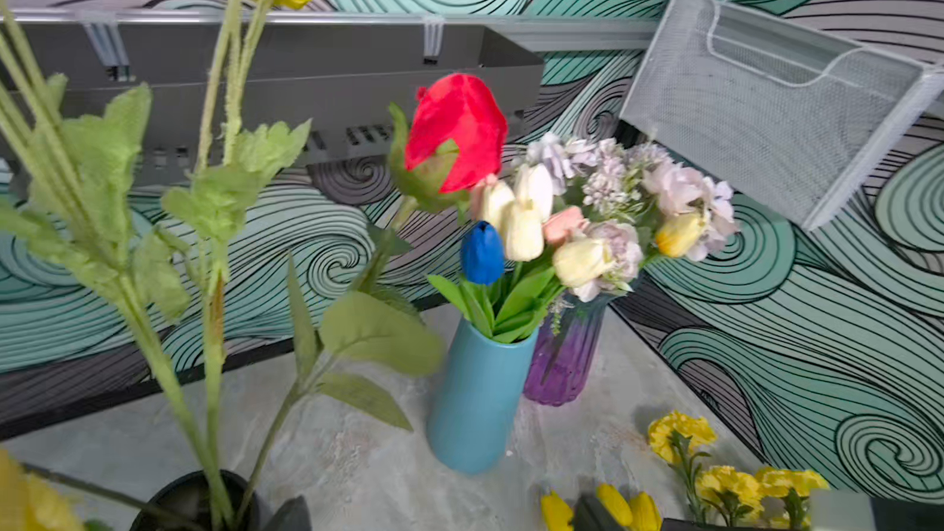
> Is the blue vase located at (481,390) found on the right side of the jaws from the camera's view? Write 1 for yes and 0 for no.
1
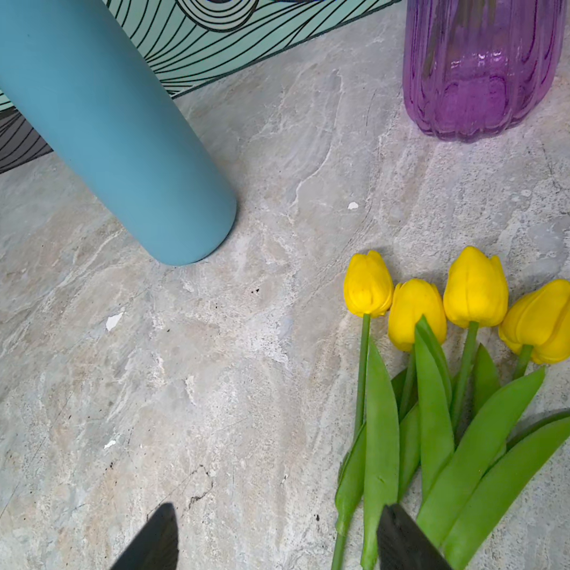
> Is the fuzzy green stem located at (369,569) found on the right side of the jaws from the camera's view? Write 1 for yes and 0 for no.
1
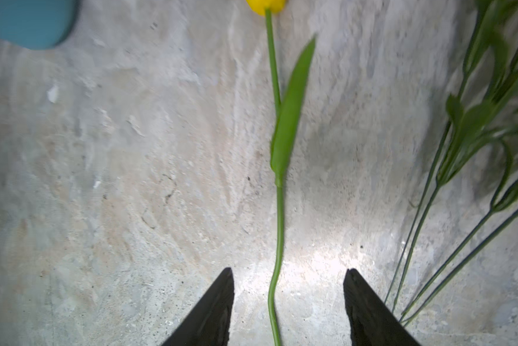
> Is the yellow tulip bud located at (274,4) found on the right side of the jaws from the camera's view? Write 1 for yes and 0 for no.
0
